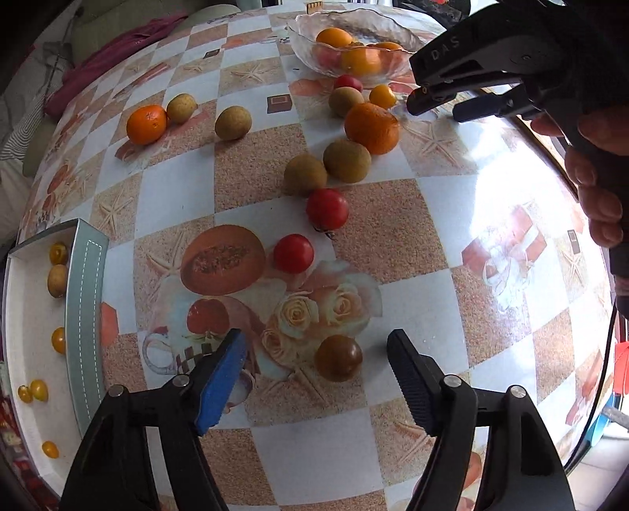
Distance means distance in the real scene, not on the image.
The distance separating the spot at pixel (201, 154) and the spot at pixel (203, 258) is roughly 0.082 m.
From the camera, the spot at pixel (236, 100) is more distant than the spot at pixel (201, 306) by 0.040 m.
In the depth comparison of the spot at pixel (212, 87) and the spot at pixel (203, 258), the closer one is the spot at pixel (203, 258).
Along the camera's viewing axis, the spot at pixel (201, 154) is 0.149 m out.
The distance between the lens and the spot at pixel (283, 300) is 0.125 m.
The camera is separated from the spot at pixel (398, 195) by 0.141 m.
